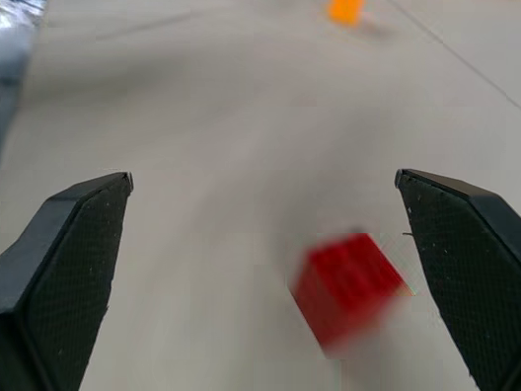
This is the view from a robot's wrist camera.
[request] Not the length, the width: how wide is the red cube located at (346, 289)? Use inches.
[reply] Approximately 1.8 inches.
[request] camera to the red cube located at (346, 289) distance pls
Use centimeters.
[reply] Its depth is about 15.4 centimeters.
